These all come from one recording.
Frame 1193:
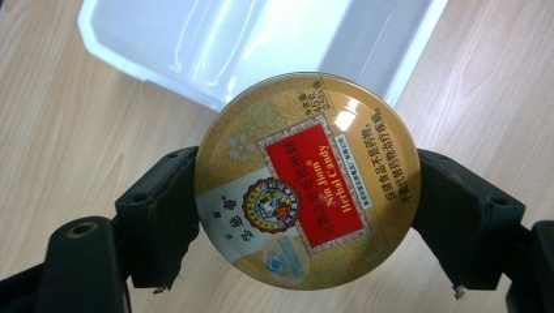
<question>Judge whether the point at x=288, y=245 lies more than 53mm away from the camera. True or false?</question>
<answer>True</answer>
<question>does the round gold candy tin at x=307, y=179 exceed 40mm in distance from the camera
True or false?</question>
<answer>True</answer>
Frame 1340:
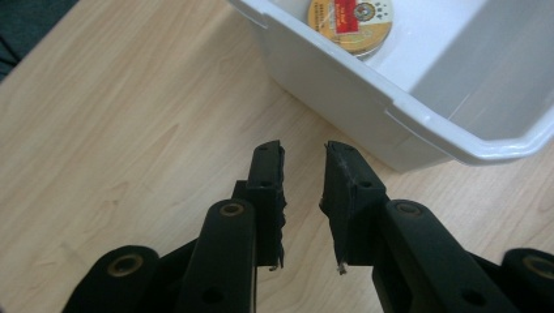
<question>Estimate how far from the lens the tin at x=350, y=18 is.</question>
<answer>Approx. 241mm</answer>
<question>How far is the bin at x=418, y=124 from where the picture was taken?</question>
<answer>Approx. 115mm</answer>
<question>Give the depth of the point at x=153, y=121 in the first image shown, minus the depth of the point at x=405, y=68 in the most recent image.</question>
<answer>41mm</answer>
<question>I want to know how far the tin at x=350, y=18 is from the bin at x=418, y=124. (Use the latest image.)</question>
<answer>Approx. 164mm</answer>
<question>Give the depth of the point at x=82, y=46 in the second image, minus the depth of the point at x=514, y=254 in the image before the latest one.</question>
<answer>239mm</answer>
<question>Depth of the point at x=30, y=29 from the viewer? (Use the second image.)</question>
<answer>Approx. 1088mm</answer>
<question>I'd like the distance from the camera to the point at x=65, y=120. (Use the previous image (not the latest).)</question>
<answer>Approx. 299mm</answer>
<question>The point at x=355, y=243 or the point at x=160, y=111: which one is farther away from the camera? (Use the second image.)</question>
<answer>The point at x=160, y=111</answer>
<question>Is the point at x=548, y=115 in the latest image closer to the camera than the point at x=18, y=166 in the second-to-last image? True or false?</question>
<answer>True</answer>
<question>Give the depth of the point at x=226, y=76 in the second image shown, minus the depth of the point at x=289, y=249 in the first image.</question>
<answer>184mm</answer>
